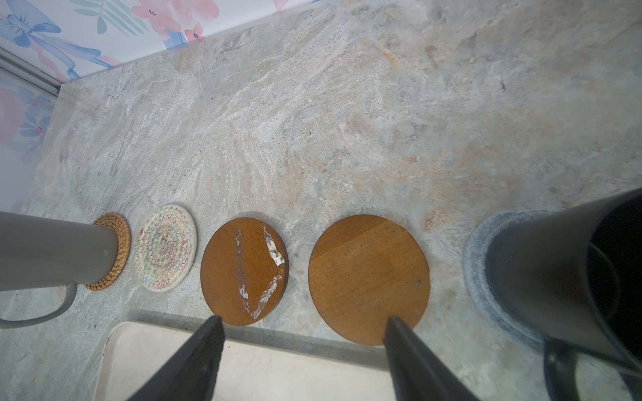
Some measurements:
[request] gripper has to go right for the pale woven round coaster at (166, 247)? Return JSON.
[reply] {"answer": false}
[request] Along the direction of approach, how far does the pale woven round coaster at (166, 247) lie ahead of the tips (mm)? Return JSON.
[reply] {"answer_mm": 180}
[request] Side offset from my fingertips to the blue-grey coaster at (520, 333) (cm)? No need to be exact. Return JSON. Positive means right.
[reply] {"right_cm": 17}
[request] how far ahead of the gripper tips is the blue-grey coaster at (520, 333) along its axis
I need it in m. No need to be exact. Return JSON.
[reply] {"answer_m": 0.05}
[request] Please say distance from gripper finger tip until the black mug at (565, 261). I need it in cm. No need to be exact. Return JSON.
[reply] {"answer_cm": 13}
